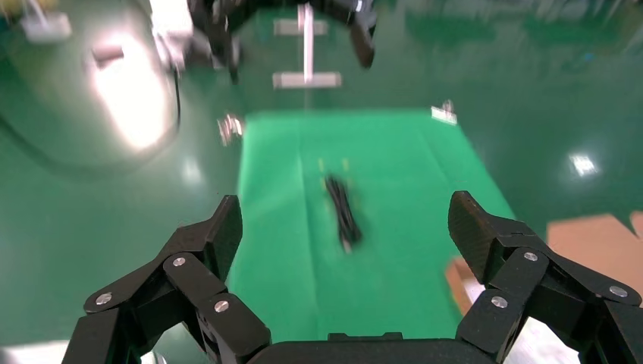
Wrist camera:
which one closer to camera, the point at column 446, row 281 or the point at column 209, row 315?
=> The point at column 209, row 315
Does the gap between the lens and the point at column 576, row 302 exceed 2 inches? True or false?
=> True
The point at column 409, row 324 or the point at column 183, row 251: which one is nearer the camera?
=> The point at column 183, row 251
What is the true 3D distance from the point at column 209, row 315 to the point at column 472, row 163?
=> Approximately 30.0 inches
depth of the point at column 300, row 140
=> Approximately 27.8 inches
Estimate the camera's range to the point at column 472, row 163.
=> Approximately 29.3 inches
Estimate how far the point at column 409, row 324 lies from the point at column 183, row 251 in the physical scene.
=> Approximately 19.4 inches
